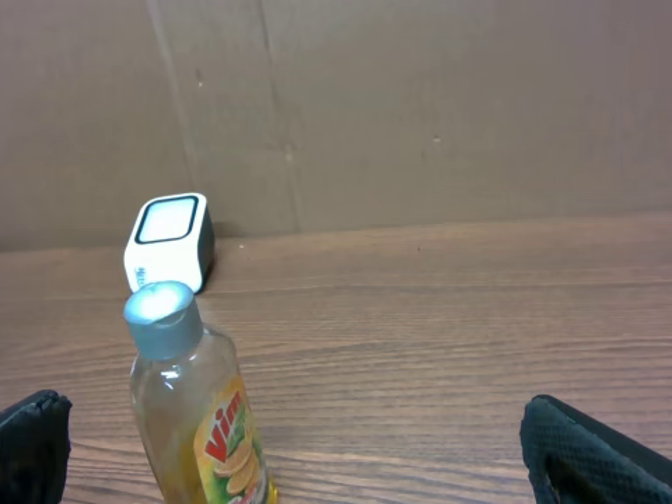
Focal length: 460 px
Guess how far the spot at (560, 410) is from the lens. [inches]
3.4
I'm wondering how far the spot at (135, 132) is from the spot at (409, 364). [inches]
19.7
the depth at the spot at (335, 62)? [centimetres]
54.8
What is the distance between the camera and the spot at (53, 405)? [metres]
0.086
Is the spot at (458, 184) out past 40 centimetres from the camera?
Yes.
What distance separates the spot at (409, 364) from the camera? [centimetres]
38.1
